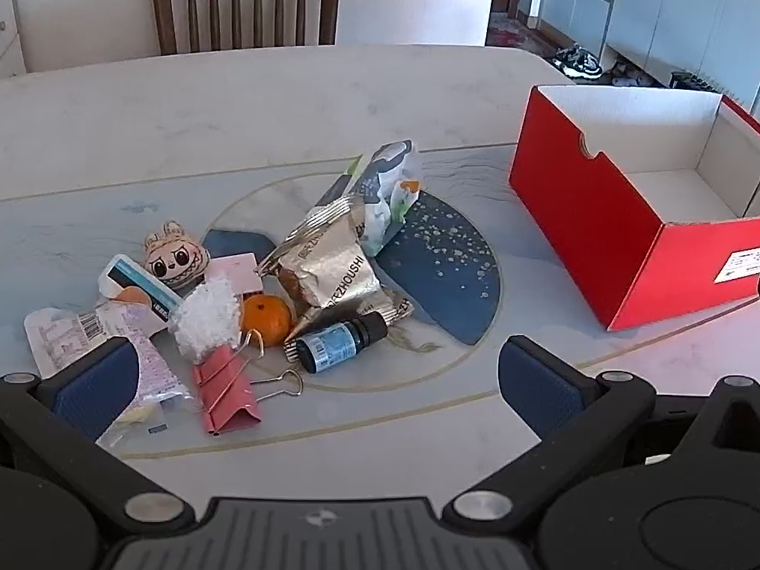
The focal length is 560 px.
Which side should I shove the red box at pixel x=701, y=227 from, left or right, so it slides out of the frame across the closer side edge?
Left.
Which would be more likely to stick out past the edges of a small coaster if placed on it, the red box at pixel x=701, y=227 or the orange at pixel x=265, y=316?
The red box.
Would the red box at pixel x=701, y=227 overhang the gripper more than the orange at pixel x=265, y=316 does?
Yes.
